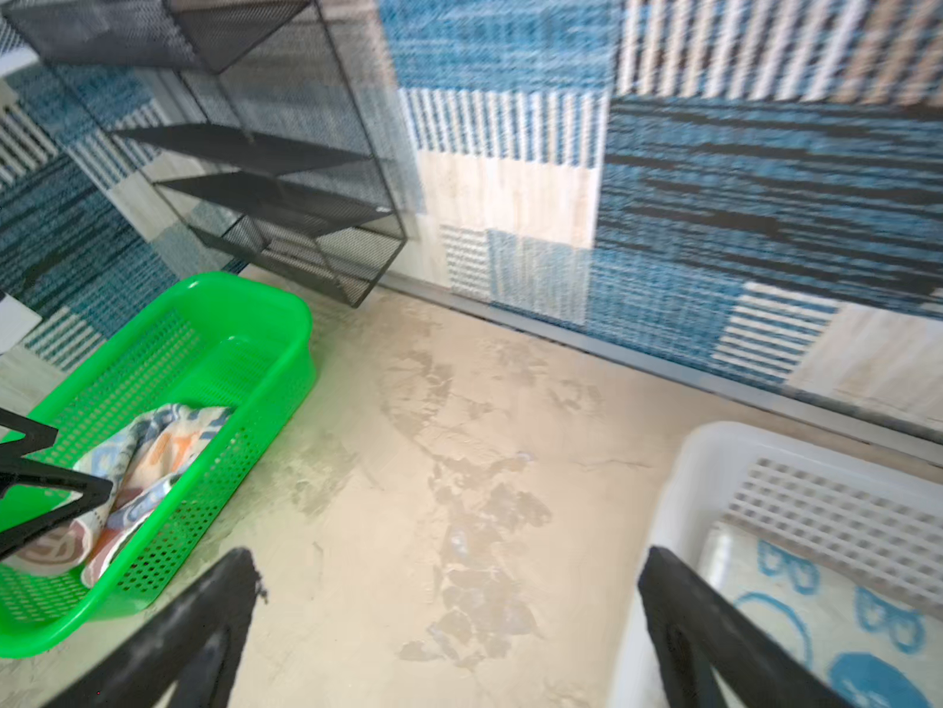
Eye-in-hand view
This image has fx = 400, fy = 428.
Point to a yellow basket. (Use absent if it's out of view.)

absent

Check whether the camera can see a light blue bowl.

nope

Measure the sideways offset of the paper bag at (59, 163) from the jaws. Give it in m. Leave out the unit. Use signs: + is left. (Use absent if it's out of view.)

absent

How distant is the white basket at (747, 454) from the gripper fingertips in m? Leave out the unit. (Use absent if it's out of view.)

0.292

